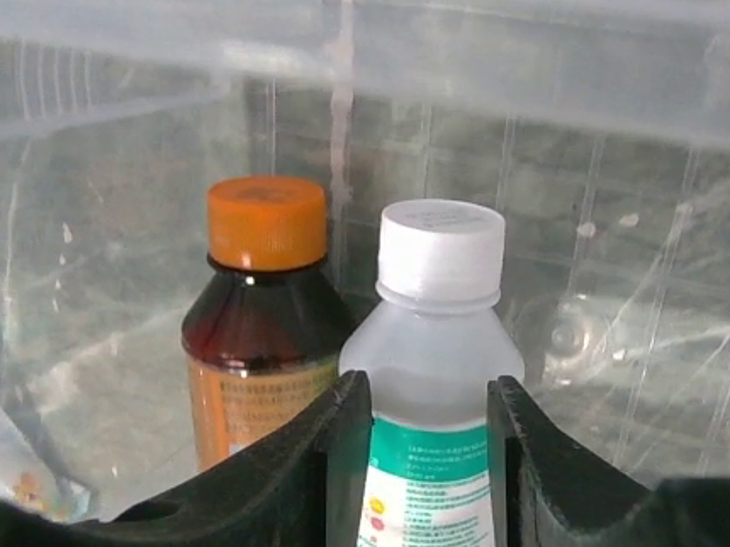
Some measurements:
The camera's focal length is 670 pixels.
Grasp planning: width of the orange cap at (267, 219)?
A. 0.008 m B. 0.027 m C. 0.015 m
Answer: B
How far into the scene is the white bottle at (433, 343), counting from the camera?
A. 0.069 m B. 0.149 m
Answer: B
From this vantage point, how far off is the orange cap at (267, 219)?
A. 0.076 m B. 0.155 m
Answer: B
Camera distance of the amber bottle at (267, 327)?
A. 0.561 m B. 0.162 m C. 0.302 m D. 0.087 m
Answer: B
